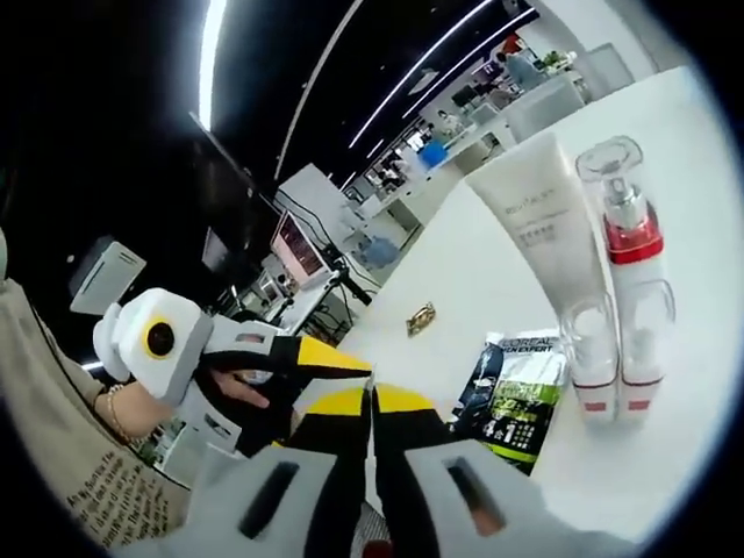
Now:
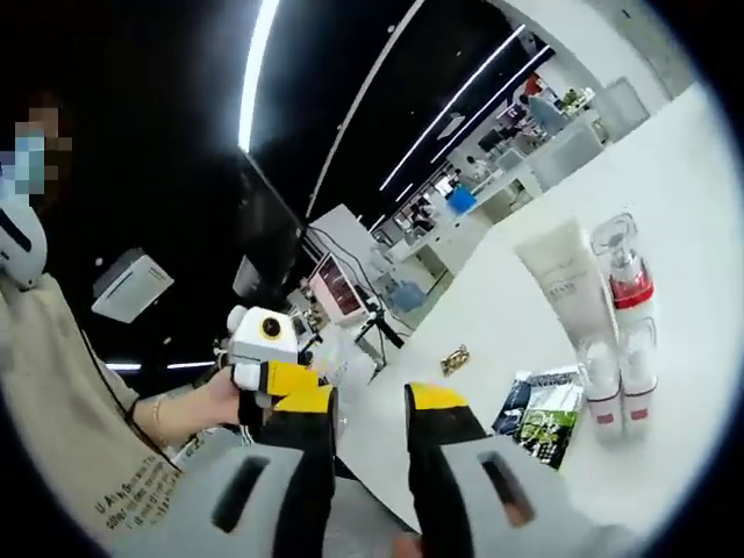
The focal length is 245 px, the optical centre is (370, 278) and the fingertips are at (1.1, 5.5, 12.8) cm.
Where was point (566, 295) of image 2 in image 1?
[543, 242]
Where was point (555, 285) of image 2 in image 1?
[527, 227]
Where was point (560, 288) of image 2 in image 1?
[535, 232]
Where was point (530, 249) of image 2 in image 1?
[492, 177]
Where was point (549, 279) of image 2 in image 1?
[519, 219]
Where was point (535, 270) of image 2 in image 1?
[499, 206]
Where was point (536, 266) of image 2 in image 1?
[501, 201]
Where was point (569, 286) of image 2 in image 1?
[546, 229]
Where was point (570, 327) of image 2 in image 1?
[549, 286]
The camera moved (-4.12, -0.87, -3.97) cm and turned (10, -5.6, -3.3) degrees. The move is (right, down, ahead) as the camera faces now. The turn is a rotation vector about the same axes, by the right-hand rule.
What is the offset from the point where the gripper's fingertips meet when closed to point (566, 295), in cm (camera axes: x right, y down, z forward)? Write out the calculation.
Match in image 1: (543, 242)
Lens distortion: too large to triangulate
Depth by eye ≈ 13.9 cm
Right of the camera ≈ 14.7 cm
Down from the camera ≈ 1.3 cm
Offset = (right, down, depth) − fingertips = (14.7, 1.3, 13.9) − (1.1, 5.5, 12.8) = (13.6, -4.2, 1.1) cm
Between the fingers? no
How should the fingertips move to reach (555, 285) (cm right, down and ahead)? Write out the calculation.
Match in image 1: (527, 227)
Lens distortion: too large to triangulate
Depth by eye ≈ 14.4 cm
Right of the camera ≈ 13.7 cm
Down from the camera ≈ 0.5 cm
Offset = (right, down, depth) − fingertips = (13.7, 0.5, 14.4) − (1.1, 5.5, 12.8) = (12.6, -5.0, 1.6) cm
Between the fingers? no
